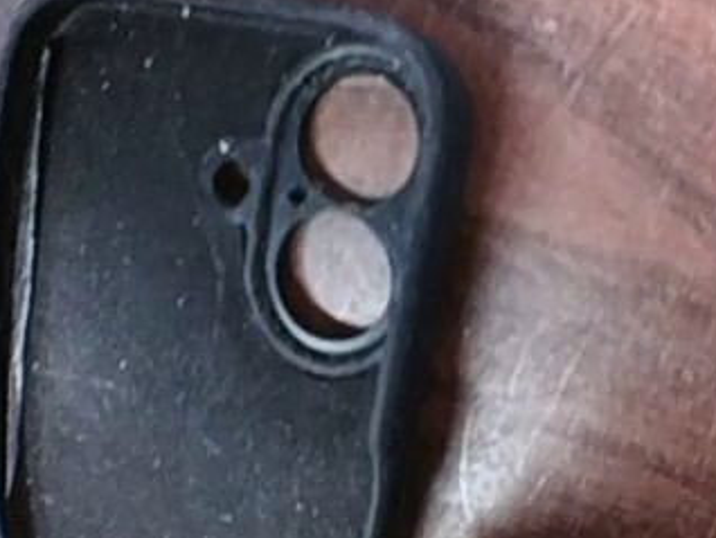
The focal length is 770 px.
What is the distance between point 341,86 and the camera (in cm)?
9.6

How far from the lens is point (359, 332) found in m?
0.100

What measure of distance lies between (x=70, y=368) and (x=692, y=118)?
10.4 centimetres

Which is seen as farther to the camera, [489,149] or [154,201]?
[154,201]

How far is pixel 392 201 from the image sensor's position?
0.095 metres

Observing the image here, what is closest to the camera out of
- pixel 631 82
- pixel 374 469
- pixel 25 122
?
pixel 631 82

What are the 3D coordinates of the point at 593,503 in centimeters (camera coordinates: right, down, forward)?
(2.9, 3.0, 9.0)

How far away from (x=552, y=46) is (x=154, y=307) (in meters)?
0.069

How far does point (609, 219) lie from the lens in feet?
0.274

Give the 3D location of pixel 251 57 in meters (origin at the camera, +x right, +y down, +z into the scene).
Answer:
(-0.015, -0.028, 0.100)

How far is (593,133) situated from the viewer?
3.26 inches

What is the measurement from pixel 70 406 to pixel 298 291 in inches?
2.09

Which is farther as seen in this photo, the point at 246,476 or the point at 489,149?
the point at 246,476

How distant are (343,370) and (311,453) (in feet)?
0.046

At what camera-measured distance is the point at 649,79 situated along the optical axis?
0.079m

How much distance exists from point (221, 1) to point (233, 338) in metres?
0.047

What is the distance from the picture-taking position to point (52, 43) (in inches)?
4.62

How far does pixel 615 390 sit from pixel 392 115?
4.3cm

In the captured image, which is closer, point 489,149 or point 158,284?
point 489,149

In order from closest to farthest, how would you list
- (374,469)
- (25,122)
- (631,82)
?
(631,82) → (374,469) → (25,122)

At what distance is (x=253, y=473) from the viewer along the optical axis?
0.110 metres

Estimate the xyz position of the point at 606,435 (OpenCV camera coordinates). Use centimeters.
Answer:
(3.0, 2.1, 8.8)

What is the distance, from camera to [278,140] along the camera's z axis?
0.328 feet
